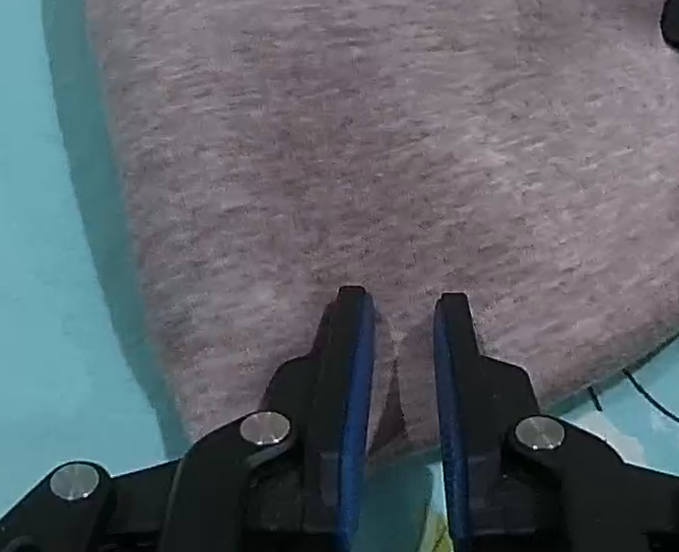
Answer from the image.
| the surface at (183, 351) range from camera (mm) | 113 |
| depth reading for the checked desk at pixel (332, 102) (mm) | No checked desk in view |
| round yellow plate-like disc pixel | Can't see any round yellow plate-like disc |
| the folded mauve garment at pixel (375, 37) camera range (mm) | 124 |
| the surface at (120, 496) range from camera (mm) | 77 |
